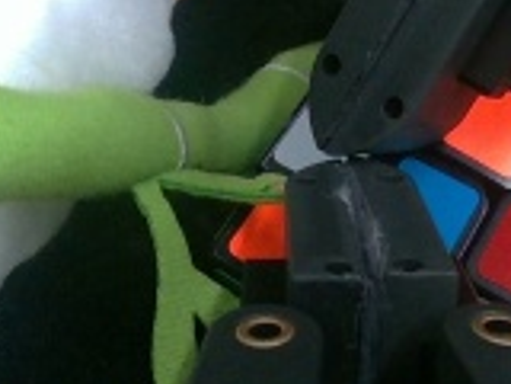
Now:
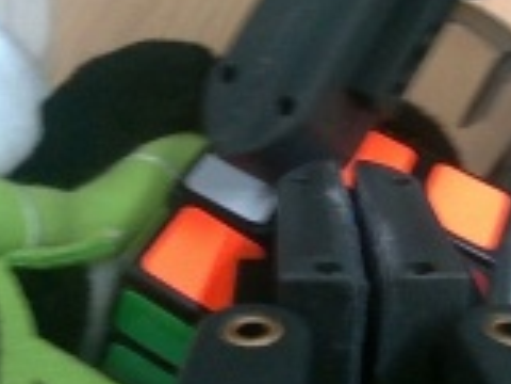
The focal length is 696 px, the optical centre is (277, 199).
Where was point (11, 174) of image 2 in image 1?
[154, 91]
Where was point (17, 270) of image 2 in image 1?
[168, 193]
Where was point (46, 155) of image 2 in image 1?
[182, 69]
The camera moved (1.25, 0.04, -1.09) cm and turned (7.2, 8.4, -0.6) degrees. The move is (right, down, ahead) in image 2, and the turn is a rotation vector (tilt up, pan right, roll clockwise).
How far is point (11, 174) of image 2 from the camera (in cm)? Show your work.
Match in image 1: (154, 91)
Lens distortion: small
With the camera's turn undone = (154, 91) rotated by (-7.2, -8.4, 0.6) degrees = (48, 175)
Disparity in x = 48 − 11 = 37 px
Pixels from centre = 48 − 277 = -229 px
Depth = (focal length × move right − pixels from centre × move ahead) / disparity = (696 × 1.25 − (-229) × (-1.09)) / 37 = (870 − 249.61) / 37 = 620.39 / 37 = 16.8 cm
